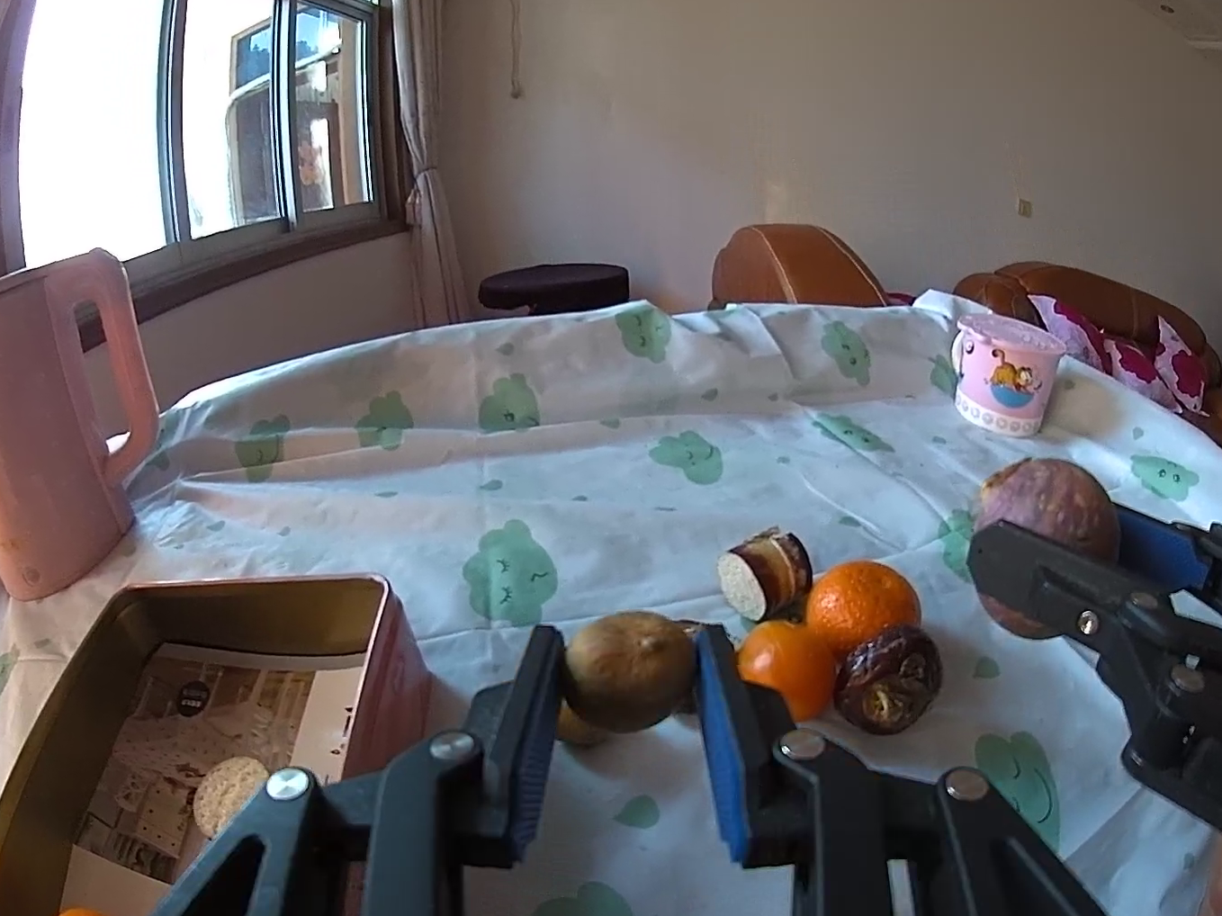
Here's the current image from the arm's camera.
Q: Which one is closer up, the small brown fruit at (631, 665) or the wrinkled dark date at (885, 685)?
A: small brown fruit
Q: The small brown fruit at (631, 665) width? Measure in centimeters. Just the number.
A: 2.6
